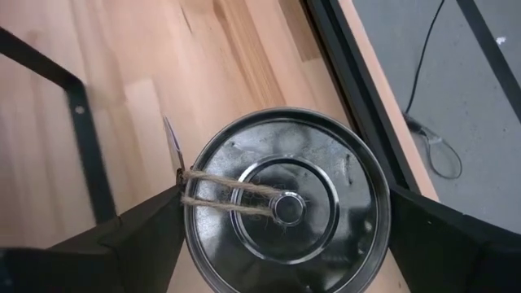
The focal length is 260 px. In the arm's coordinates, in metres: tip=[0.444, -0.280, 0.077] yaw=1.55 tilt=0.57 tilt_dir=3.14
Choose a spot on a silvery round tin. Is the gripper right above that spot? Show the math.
Silvery round tin: pixel (285, 200)
Spot straight below the gripper: (282, 193)
Offset right in the image ≈ 0.001 m
Offset up in the image ≈ -0.003 m
Image right, in the arm's axes = (cos(yaw), sin(yaw)) = (cos(1.55), sin(1.55)) = (0.021, 1.000)
Image up, in the arm's axes = (-sin(yaw), cos(yaw)) = (-1.000, 0.021)
Move = offset right × image right + offset up × image up = 0.001 × (0.021, 1.000) + (-0.003) × (-1.000, 0.021) = (0.003, 0.001) m
New position = tip + move = (0.444, -0.280) + (0.003, 0.001) = (0.447, -0.279) m
Length of the move = √(0.003² + 0.001²) = 0.003 m
Lined up (within 0.02 m)? 0.003 < 0.02, so yes
